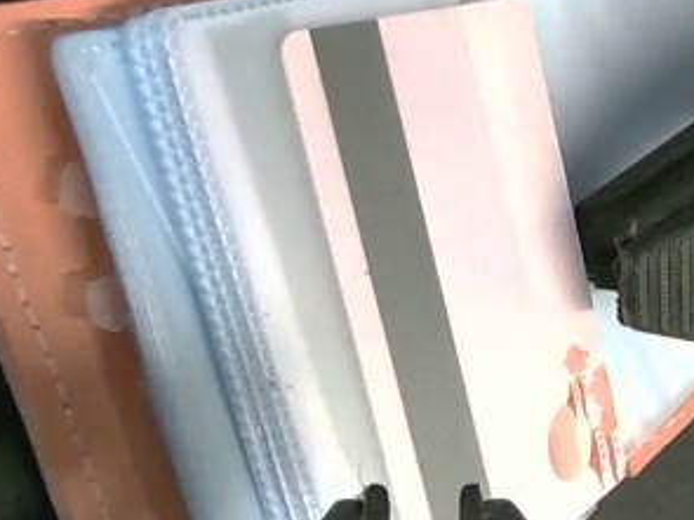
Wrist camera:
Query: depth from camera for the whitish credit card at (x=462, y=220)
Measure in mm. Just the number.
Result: 135
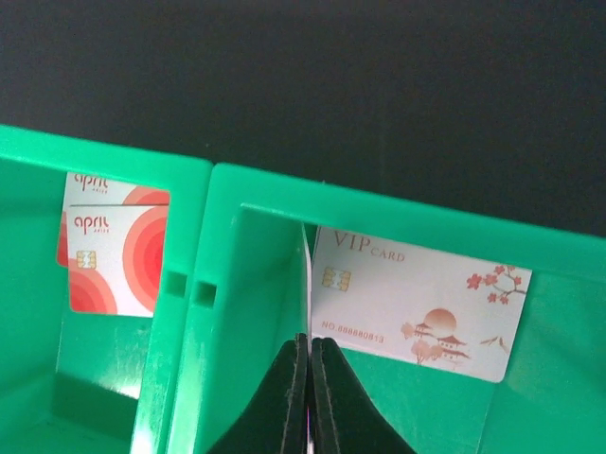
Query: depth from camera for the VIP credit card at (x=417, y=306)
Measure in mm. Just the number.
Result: 160
